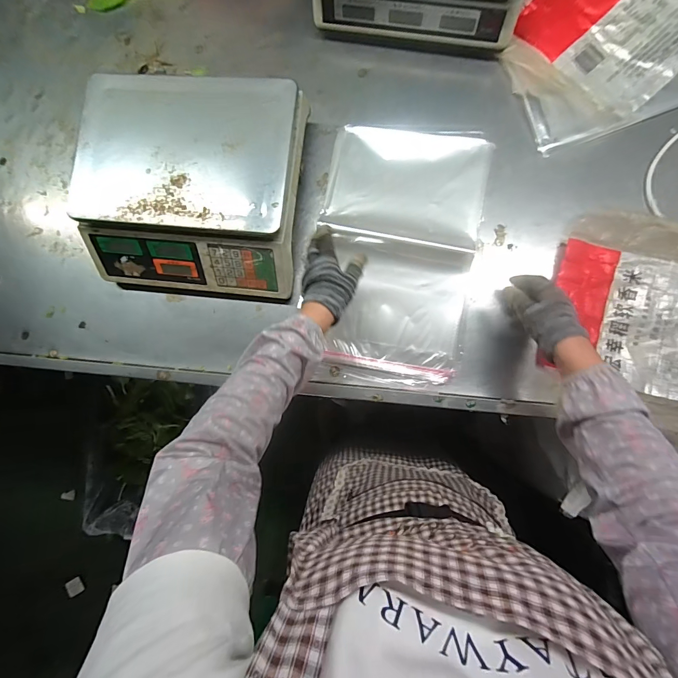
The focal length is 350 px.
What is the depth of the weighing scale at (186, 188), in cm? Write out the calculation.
Opposite edges: (68, 188), (298, 188)
Actual size ≈ 36.3 cm
Size in the image = 298 - 68 = 230 px
Depth = focal length * actual size / size in the image = 350 * 36.3 / 230 = 55.2 cm
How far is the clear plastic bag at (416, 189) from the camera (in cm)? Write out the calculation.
Opposite edges: (329, 170), (483, 196)
Actual size ≈ 25.4 cm
Size in the image = sqrt((483 - 329)^2 + (196 - 170)^2) = 156 px
Depth = focal length * actual size / size in the image = 350 * 25.4 / 156 = 57.0 cm
